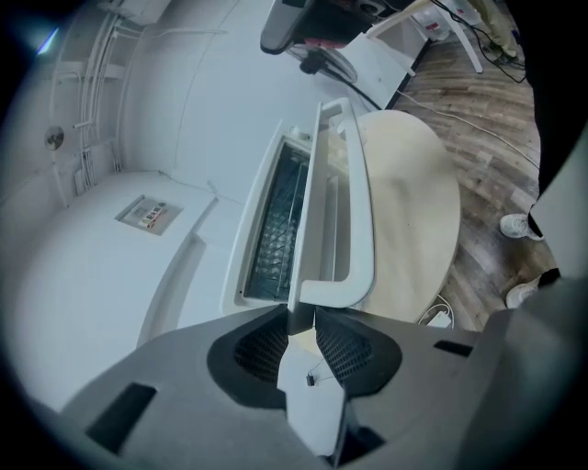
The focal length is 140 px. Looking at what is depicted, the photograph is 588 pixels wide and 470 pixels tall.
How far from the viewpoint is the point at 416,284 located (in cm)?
18.8

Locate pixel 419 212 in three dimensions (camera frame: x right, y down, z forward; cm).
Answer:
(23.2, -4.3, 21.7)

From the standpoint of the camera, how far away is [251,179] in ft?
5.205

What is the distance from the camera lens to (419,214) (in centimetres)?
21.6

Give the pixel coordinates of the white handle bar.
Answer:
(357, 207)

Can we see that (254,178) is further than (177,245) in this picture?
Yes

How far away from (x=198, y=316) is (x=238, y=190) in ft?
4.706

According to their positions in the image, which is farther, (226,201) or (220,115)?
(226,201)

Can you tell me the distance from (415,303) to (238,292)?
0.276 m

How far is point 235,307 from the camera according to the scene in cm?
15.2

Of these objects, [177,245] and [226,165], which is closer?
[177,245]

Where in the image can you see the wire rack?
(277, 229)

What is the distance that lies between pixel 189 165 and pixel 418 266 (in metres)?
2.106

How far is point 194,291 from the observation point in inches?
33.72

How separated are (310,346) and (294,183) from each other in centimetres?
50.7

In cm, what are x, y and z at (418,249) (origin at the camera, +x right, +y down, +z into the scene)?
(21.5, 2.6, 20.4)

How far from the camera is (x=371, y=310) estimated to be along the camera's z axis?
247 millimetres

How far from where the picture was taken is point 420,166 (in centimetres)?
22.5

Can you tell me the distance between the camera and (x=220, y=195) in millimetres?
1645
